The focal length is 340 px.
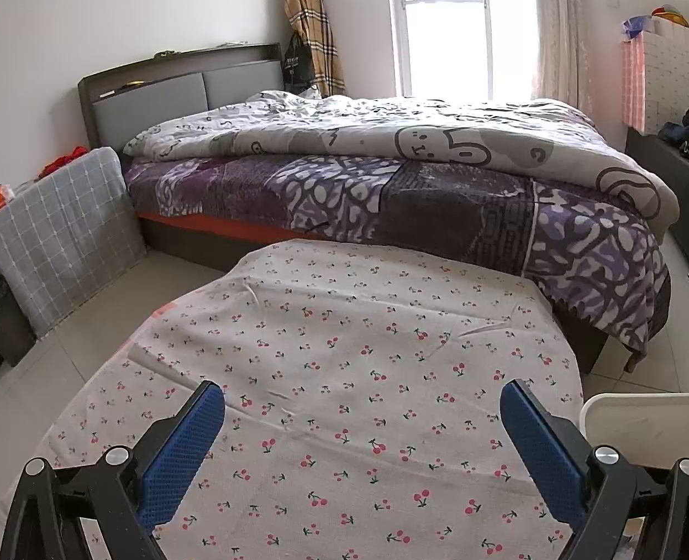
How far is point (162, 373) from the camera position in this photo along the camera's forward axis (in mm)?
389

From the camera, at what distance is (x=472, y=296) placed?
0.442 meters

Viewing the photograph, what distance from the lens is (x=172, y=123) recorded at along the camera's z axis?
144.6 cm

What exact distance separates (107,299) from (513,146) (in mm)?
1377

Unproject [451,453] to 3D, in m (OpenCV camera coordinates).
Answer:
(0.095, 0.157, 0.271)

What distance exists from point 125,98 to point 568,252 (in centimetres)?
188.9

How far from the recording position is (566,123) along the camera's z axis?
1.018m

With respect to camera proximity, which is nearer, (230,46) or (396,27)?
(230,46)

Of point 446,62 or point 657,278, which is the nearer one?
point 657,278

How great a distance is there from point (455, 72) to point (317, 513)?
8.971ft

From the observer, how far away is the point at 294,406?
0.338 metres

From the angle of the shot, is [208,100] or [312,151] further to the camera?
[208,100]

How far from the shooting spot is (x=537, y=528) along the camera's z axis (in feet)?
0.624

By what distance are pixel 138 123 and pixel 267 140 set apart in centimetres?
103.7

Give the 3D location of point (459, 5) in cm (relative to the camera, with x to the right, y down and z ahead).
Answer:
(80.5, -203.6, 179.9)

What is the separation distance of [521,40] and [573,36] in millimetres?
398

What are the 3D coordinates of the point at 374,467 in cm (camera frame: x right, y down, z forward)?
(2.5, 16.7, 27.2)

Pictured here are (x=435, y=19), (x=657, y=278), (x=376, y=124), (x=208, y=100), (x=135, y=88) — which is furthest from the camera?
(x=435, y=19)

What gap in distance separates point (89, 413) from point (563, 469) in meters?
0.500

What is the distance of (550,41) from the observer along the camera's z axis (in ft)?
5.002

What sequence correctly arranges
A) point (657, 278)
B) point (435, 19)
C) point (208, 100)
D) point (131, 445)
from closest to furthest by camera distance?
point (131, 445), point (657, 278), point (208, 100), point (435, 19)

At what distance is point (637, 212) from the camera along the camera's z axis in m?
0.452

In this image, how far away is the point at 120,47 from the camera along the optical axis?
121.5 centimetres
